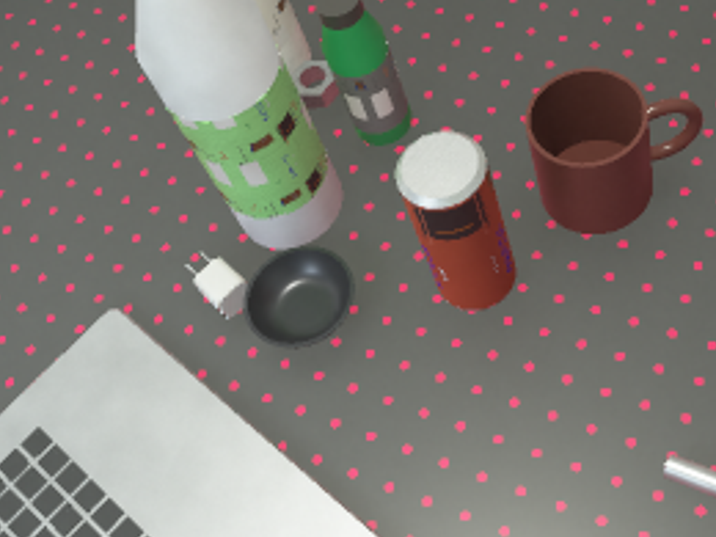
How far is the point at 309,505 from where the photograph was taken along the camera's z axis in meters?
0.733

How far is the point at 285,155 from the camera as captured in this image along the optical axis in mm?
763

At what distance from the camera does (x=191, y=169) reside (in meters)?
0.899

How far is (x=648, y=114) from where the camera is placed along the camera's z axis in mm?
742

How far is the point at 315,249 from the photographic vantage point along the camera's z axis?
0.811 m

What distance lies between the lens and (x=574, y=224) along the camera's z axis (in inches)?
30.88

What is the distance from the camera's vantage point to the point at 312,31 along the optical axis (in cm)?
93.8
